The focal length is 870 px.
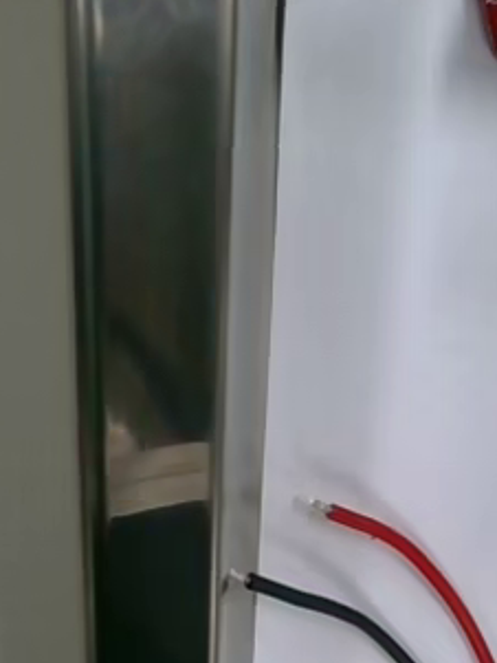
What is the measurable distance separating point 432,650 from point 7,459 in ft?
0.231

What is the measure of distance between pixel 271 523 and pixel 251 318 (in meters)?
0.030

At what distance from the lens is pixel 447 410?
0.120m

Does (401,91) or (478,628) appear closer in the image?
(401,91)

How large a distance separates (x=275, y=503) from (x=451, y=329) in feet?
0.107

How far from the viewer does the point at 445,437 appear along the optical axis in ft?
0.398

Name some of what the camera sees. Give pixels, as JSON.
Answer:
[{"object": "rectangular metal tray", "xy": [157, 164]}]

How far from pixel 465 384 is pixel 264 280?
3.2 cm

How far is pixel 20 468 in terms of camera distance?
4.24 inches

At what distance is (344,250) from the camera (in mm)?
111

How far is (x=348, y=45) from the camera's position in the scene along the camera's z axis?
10.6 cm

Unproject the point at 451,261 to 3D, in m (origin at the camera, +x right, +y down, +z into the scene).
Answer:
(0.026, -0.009, 0.115)

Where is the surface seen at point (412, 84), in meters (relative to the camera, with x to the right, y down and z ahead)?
(0.019, -0.029, 0.109)

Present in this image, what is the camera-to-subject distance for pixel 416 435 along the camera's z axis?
12.0 cm

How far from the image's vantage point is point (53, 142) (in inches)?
3.94

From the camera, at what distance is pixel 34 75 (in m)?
0.098
